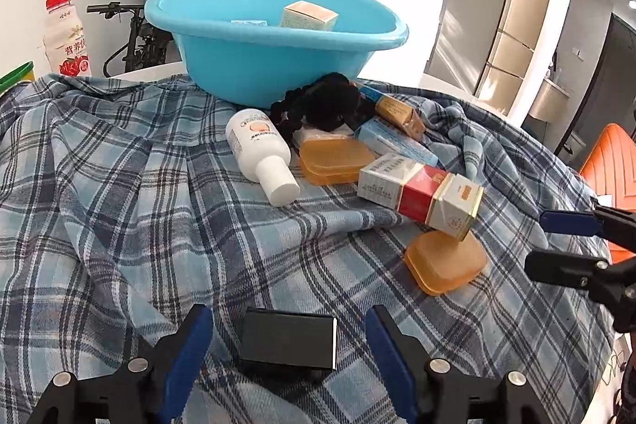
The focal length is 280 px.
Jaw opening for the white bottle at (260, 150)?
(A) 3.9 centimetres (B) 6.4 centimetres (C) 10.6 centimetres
A
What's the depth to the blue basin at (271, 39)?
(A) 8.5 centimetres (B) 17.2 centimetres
B
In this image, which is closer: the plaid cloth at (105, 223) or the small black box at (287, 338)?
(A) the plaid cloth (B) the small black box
B
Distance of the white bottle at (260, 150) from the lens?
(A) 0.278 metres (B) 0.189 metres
B
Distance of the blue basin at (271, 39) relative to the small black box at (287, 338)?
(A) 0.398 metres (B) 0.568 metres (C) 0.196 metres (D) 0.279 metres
C
